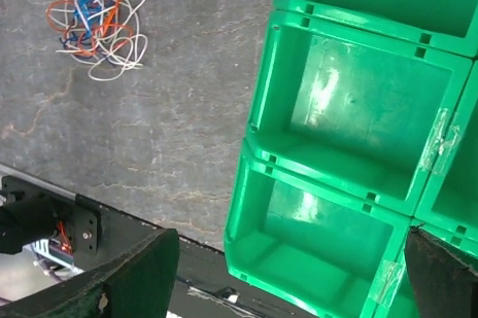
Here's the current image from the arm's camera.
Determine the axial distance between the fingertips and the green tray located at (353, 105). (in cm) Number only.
22.1
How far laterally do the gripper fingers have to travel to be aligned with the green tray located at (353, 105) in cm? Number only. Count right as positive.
+6.0
